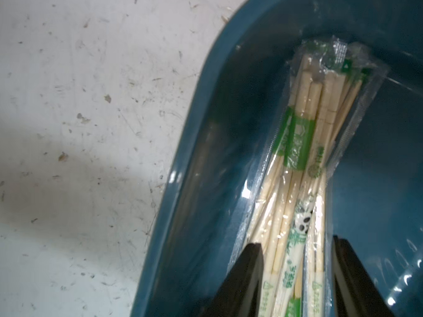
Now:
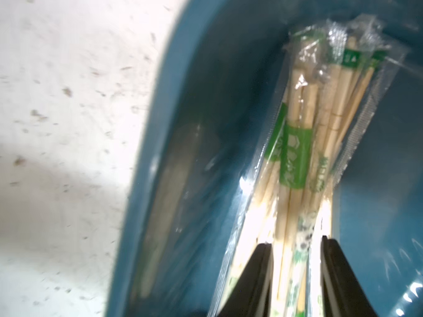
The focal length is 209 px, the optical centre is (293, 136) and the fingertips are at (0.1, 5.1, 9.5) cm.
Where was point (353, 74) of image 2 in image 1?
[345, 83]
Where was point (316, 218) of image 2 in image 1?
[314, 202]
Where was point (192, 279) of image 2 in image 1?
[201, 267]
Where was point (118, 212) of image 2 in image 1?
[142, 203]
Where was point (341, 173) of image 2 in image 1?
[334, 169]
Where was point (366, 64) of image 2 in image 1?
[356, 77]
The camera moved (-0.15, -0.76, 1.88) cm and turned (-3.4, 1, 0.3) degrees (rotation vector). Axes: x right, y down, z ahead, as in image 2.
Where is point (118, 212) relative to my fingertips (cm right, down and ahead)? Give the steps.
Match in image 1: (142, 203)
Lens distortion: small
Corrected for the turn = (142, 203) rotated by (3.4, -1, -0.3) degrees = (139, 191)
Disparity in x = 139 - 118 = 21 px
Pixels from centre = 139 - 293 = -154 px
Depth = (focal length * move right - pixels from centre * move ahead) / disparity = (209 * (-0.15) - (-154) * 1.88) / 21 = (-31.35 - (-289.52)) / 21 = 258.17 / 21 = 12.3 cm
Right of the camera ~ -10.3 cm
Down from the camera ~ 4.2 cm
Offset = (right, down, depth) - fingertips = (-10.3, 4.2, 12.3) - (0.1, 5.1, 9.5) = (-10.4, -0.9, 2.8) cm
Between the fingers? no
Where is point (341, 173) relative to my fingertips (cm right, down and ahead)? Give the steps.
Match in image 1: (334, 169)
Lens distortion: small
Corrected for the turn = (334, 169) rotated by (3.4, -1, -0.3) degrees = (330, 156)
Disparity in y = 156 - 173 = -17 px
Pixels from centre = 156 - 136 = 20 px
Depth = (focal length * move down - pixels from centre * move ahead) / disparity = (209 * (-0.76) - 20 * 1.88) / (-17) = (-158.84 - 37.6) / (-17) = -196.44 / (-17) = 11.6 cm
Right of the camera ~ 2.7 cm
Down from the camera ~ 1.9 cm
Offset = (right, down, depth) - fingertips = (2.7, 1.9, 11.6) - (0.1, 5.1, 9.5) = (2.6, -3.2, 2.1) cm
Between the fingers? no
